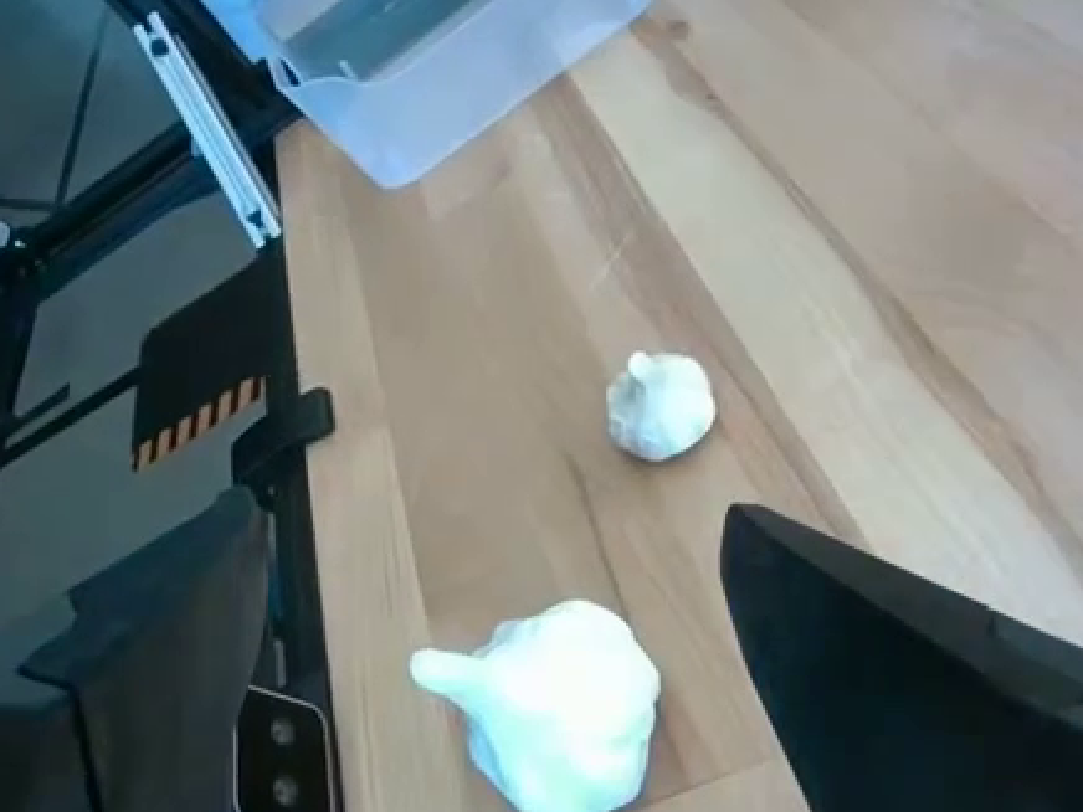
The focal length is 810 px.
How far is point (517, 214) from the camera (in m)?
0.38
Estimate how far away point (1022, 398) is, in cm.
22.3
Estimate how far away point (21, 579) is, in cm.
205.8
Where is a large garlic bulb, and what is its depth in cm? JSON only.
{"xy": [552, 696], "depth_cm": 20.2}
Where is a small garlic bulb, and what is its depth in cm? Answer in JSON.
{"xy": [657, 406], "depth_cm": 25.7}
